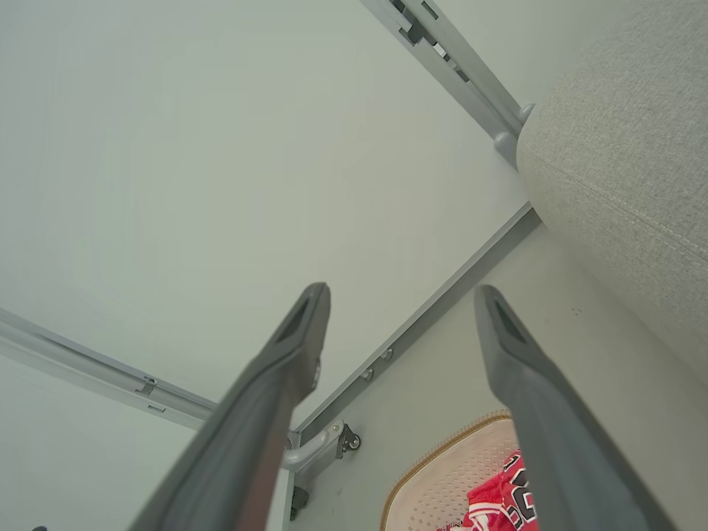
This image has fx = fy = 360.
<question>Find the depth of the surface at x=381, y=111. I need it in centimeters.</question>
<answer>66.3 centimeters.</answer>
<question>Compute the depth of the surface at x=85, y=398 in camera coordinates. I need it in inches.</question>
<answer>30.7 inches.</answer>
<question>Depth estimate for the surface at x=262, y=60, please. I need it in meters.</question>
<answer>0.620 meters.</answer>
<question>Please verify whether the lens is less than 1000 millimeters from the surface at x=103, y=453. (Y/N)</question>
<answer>Y.</answer>
